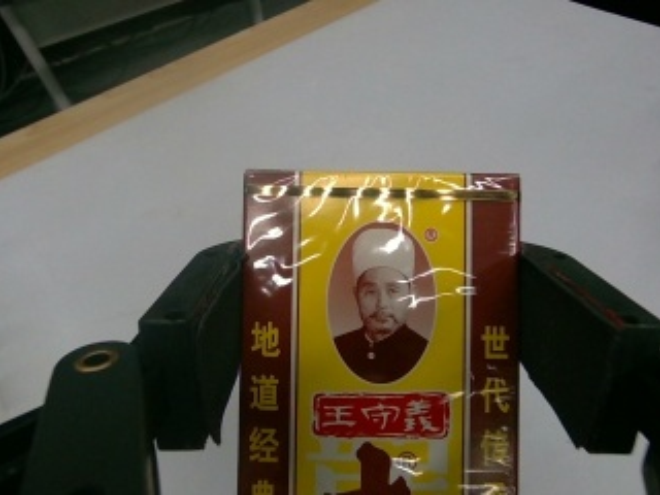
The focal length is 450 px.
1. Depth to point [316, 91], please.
14 in, roughly.
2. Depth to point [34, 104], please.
58 in, roughly.
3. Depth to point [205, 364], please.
3 in, roughly.
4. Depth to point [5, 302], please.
10 in, roughly.
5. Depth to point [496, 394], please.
3 in, roughly.
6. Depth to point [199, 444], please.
3 in, roughly.
